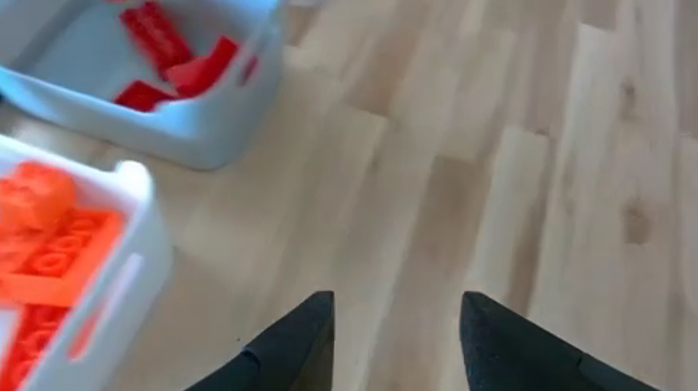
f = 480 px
**Question:** What's the approach-axis offset to the small orange-red studded plastic brick at (49, 280) from the fingertips (inches)? A rough figure will do. Don't use digits.
**Answer:** five inches

**Question:** Sideways distance, fingertips to the block at (31, 194) (inches)? A rough figure will do. Don't use digits.
**Answer:** eight inches left

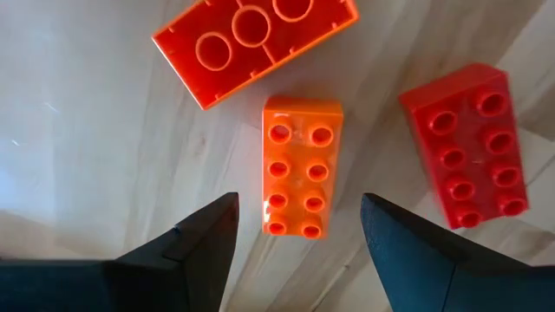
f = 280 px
**Question:** Sideways distance, fingertips to the red block at (460, 107) (inches)? A rough figure will do. Don't use digits.
**Answer:** two inches right

